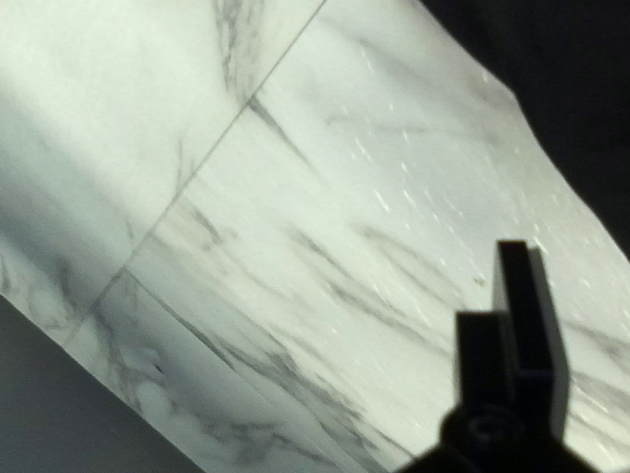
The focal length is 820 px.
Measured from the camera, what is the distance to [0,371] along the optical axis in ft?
1.845

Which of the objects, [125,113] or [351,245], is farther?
[125,113]

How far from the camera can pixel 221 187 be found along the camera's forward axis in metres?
0.332

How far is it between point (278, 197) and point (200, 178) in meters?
0.039

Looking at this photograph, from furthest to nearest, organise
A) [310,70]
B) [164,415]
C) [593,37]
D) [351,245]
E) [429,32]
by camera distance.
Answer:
1. [164,415]
2. [351,245]
3. [310,70]
4. [429,32]
5. [593,37]

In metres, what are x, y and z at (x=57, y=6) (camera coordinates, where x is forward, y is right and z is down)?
(0.318, -0.092, -0.083)

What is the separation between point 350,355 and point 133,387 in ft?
0.737

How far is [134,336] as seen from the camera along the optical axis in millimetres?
483

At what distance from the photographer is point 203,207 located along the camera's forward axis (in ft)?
1.147

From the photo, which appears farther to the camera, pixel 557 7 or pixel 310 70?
pixel 310 70

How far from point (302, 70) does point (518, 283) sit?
156mm

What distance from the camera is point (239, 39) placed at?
0.891ft

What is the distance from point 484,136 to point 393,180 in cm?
4.3

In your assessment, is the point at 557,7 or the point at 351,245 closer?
the point at 557,7

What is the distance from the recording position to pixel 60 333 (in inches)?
21.59

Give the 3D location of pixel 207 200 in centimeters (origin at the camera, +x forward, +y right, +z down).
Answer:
(34.4, -4.3, -1.4)

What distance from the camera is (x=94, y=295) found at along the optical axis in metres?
0.474

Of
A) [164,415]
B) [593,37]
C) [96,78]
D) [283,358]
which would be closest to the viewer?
[593,37]

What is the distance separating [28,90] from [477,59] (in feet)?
0.753

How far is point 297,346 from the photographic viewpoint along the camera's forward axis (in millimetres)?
382

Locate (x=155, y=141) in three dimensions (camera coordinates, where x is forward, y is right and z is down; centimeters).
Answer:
(33.8, -6.2, -3.7)

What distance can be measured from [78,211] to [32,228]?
0.057 metres

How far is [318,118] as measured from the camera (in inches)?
10.76
